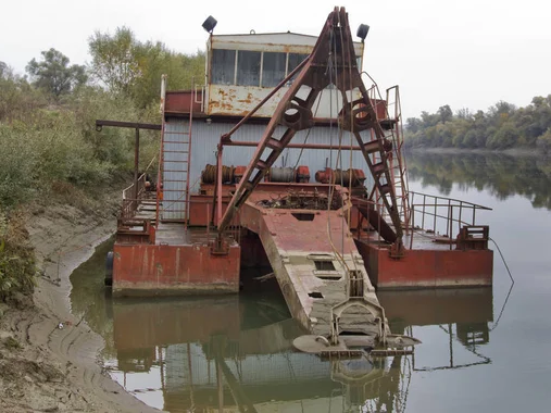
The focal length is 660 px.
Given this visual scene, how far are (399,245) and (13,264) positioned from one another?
7.31m

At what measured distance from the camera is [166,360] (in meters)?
10.2

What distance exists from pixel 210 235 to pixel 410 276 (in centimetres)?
450

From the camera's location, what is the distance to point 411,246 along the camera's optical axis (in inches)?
554

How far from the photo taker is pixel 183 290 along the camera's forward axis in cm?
1294

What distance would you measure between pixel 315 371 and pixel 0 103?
81.9 ft

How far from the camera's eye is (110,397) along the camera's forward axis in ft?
26.3

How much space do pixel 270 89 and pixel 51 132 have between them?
8.65m

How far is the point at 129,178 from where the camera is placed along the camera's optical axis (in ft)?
98.2

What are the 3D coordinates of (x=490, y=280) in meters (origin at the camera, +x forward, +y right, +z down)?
(13.98, 4.60, 1.59)

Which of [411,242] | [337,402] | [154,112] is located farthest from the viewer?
[154,112]

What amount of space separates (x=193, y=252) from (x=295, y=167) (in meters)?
4.51

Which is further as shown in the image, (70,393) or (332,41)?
(332,41)

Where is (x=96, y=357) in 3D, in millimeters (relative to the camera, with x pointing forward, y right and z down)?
(9859, -2654, 2230)

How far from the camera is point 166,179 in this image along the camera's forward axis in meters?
17.1

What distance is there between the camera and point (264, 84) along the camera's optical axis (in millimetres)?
17110

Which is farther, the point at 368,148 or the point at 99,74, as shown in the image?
the point at 99,74

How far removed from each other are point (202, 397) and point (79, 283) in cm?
668

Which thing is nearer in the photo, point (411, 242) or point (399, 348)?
point (399, 348)

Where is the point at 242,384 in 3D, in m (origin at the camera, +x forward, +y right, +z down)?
(9.26, -0.46, 2.49)

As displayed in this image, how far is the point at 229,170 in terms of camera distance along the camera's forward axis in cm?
1554

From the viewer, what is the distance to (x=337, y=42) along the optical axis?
10.0 meters

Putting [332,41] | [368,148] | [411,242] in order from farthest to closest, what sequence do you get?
[411,242] > [368,148] > [332,41]
